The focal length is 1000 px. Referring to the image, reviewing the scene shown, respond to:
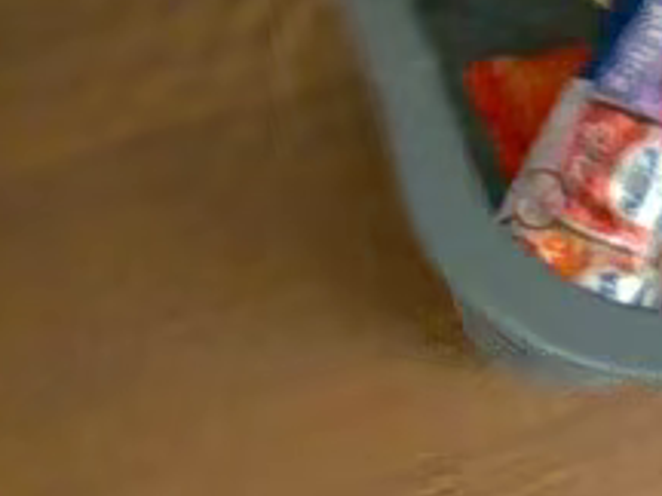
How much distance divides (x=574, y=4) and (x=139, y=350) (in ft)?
0.998

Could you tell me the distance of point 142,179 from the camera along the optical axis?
22.70 inches

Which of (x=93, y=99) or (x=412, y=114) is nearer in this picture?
(x=412, y=114)

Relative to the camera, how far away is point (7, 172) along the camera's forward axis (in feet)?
1.913

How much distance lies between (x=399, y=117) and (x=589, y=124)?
0.187 m

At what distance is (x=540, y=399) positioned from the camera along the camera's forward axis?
20.55 inches

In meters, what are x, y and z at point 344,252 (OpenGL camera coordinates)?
(0.007, -0.003, -0.554)

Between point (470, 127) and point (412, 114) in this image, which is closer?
point (412, 114)

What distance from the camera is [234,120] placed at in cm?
58.6

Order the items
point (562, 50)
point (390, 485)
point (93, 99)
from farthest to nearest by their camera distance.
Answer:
point (93, 99)
point (562, 50)
point (390, 485)

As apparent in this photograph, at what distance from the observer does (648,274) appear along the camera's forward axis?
43.6cm

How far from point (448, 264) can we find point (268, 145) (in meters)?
0.334

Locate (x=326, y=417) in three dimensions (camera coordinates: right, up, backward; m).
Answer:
(-0.003, -0.090, -0.525)

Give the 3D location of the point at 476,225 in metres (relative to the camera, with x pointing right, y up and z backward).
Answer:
(0.037, 0.006, -0.261)

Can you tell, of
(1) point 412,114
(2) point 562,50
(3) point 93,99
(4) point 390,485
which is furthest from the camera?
(3) point 93,99

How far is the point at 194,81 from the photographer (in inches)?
23.46

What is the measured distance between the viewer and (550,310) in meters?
0.253

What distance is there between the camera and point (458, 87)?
0.552 meters

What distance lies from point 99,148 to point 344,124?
0.473ft

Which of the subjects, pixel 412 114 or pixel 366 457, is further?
pixel 366 457

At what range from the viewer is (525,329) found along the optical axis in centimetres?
25.2

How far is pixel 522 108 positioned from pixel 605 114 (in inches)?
3.70

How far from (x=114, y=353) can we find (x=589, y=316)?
347mm
